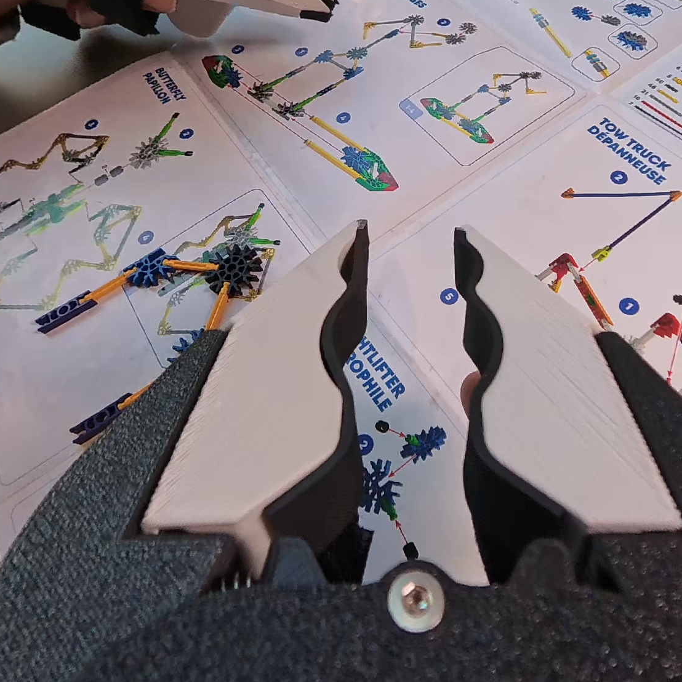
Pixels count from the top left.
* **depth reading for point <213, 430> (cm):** 8.1
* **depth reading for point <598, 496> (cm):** 6.5
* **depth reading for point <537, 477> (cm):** 6.8
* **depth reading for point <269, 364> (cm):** 9.1
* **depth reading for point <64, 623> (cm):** 6.3
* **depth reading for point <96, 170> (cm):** 25.2
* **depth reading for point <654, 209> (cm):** 17.5
